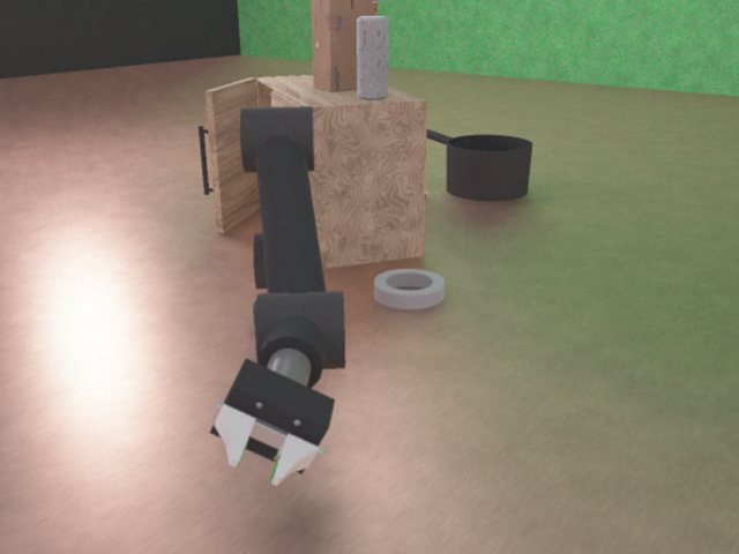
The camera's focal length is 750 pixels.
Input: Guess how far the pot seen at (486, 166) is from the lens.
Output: 5.5 feet
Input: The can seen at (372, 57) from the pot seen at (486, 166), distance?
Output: 1.7 feet
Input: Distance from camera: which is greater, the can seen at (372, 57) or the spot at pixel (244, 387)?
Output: The can seen at (372, 57)
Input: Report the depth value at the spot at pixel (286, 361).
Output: 2.2 feet
